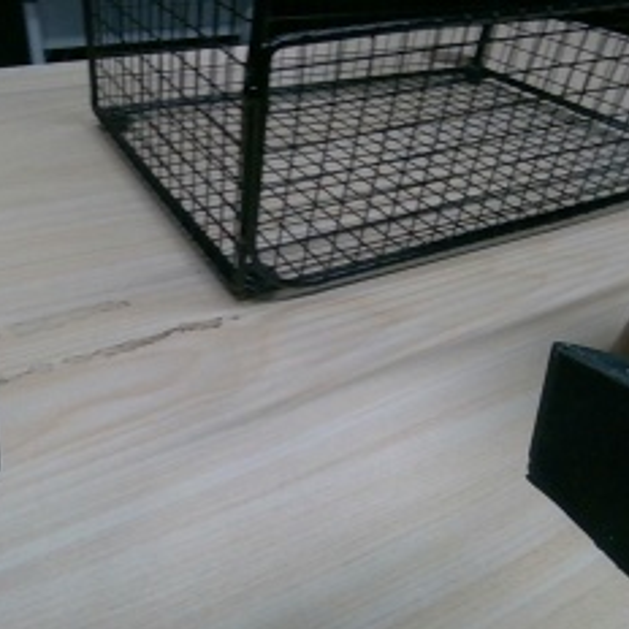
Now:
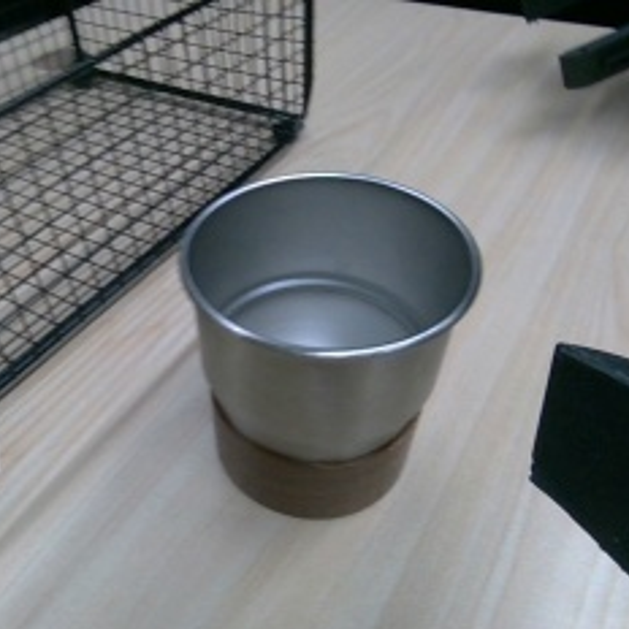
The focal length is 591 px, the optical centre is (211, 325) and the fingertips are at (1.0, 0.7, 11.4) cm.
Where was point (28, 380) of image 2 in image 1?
[402, 273]
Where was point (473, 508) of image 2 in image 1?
out of view
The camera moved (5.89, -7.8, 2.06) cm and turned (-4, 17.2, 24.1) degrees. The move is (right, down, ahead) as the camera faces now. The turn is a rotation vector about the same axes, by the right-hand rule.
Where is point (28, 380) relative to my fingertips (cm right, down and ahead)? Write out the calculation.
Same point in image 1: (402, 273)
Lens distortion: small
Without the rotation = (402, 273) rotated by (4, -17.2, -24.1) degrees = (180, 200)
Parallax in y = 200 - 380 = -180 px
Pixels from centre = 200 - 325 = -125 px
Depth = (focal length * move down - pixels from centre * move ahead) / parallax = (591 * (-7.8) - (-125) * 2.06) / (-180) = (-4609.8 - (-257.5)) / (-180) = -4352.3 / (-180) = 24.2 cm
Right of the camera = (x - centre x) * depth / focal length = (28 - 211) * 24.2 / 591 = -7.5 cm
Down from the camera = (y - centre y) * depth / focal length = (380 - 325) * 24.2 / 591 = 2.3 cm
Offset = (right, down, depth) - fingertips = (-7.5, 2.3, 24.2) - (1.0, 0.7, 11.4) = (-8.5, 1.6, 12.8) cm
Between the fingers? no
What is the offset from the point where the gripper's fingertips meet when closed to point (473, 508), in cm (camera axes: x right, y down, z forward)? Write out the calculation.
Same point in image 1: out of view, so can't triangulate
Depth by eye ~ 19.1 cm
Right of the camera = (x - centre x) * depth / focal length = (473 - 211) * 19.1 / 591 = 8.5 cm
Down from the camera = (y - centre y) * depth / focal length = (508 - 325) * 19.1 / 591 = 5.9 cm
Offset = (right, down, depth) - fingertips = (8.5, 5.9, 19.1) - (1.0, 0.7, 11.4) = (7.5, 5.2, 7.7) cm
Between the fingers? no
